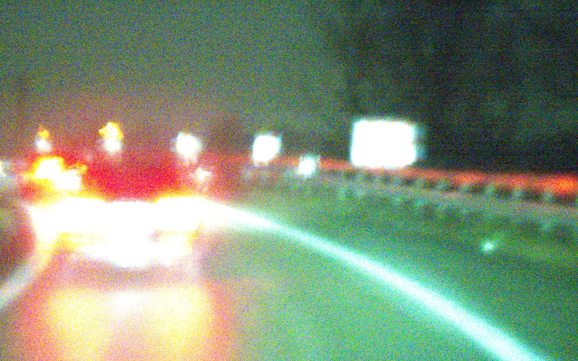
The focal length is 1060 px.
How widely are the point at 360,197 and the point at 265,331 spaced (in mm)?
18801

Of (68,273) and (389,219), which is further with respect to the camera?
(389,219)

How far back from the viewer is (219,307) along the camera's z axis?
36.1 ft

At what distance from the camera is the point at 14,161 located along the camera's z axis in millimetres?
58282

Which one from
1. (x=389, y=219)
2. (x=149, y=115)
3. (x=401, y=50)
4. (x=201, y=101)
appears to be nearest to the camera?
(x=389, y=219)

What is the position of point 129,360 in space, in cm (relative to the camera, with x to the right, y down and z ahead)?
(-122, 137, 811)

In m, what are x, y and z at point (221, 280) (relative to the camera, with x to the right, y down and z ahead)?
(-0.83, 1.21, 12.92)

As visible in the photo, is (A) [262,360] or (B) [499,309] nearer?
(A) [262,360]

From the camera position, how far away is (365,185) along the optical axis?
28.1m

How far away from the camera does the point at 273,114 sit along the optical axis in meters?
35.3

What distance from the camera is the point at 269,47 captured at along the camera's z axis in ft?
115

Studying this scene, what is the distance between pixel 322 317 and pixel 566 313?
2368 millimetres

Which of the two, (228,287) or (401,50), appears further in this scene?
(401,50)

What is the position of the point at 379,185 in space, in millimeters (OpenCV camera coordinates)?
(2393, 144, 28127)

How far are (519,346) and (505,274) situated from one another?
549 centimetres

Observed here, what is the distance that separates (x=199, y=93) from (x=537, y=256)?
27982 millimetres

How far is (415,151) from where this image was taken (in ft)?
92.4

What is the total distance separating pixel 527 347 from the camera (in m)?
8.46

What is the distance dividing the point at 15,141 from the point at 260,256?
48.5 metres

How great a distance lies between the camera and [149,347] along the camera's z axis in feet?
27.9

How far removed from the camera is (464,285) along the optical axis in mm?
12300

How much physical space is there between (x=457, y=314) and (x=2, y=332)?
14.0 ft

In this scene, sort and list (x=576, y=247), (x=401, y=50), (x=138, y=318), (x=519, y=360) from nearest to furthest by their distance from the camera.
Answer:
1. (x=519, y=360)
2. (x=138, y=318)
3. (x=576, y=247)
4. (x=401, y=50)
